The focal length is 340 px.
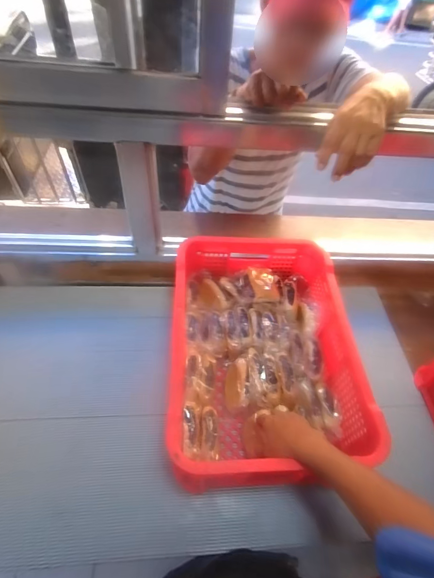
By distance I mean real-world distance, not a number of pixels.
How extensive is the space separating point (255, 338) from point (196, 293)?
0.194 metres

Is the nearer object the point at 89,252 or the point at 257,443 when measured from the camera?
the point at 257,443

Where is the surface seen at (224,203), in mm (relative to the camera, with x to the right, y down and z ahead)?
(23, -276, 1077)

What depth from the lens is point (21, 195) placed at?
1.980m

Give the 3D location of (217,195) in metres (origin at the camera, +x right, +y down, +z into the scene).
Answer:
(0.000, -0.294, 1.054)

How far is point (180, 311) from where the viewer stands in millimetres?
694

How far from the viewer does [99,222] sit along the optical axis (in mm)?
1101

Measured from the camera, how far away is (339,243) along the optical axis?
1204 mm

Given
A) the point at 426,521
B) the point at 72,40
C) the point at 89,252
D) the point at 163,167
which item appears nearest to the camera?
the point at 426,521

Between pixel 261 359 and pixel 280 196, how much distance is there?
0.587 meters

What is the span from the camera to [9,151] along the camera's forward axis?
5.957 feet

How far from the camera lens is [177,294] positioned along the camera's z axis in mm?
726

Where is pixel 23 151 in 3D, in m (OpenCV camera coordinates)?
(-1.158, -0.822, 2.036)

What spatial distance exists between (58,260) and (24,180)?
4.513ft

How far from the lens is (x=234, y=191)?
1.043 meters

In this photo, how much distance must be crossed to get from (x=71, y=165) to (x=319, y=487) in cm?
194.5

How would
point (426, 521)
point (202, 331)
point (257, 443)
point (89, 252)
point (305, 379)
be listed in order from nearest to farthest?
point (426, 521)
point (257, 443)
point (305, 379)
point (202, 331)
point (89, 252)

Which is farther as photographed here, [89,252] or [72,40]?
[72,40]

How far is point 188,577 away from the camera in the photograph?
52.7 cm

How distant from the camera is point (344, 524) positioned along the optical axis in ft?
1.926

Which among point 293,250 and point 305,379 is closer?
point 305,379

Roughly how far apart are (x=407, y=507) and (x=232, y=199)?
88.4cm

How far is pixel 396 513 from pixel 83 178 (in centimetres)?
203.8
